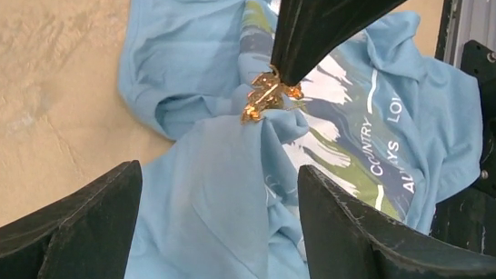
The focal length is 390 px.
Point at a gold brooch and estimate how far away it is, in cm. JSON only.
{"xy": [269, 91], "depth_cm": 19.2}
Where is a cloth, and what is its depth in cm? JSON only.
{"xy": [215, 268], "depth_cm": 27.3}
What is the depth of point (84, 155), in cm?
31.1
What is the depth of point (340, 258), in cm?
9.0
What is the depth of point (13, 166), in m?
0.291
